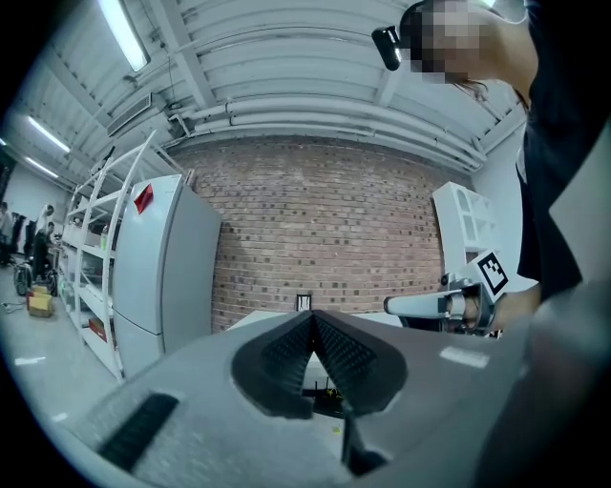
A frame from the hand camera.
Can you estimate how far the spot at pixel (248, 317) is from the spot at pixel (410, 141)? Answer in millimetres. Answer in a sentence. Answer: The straight-line distance between the spot at pixel (410, 141) and the spot at pixel (248, 317) is 2383mm.
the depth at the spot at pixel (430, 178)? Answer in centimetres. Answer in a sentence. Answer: The spot at pixel (430, 178) is at a depth of 140.0cm.
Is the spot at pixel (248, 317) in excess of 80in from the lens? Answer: No.
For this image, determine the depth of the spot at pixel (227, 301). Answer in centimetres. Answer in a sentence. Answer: Along the camera's viewing axis, the spot at pixel (227, 301) is 105.0cm out.
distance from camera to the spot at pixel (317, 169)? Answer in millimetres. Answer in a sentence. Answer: The z-distance from the camera to the spot at pixel (317, 169) is 1336mm.
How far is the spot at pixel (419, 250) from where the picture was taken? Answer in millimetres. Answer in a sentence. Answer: The range from the camera to the spot at pixel (419, 250) is 1204mm.
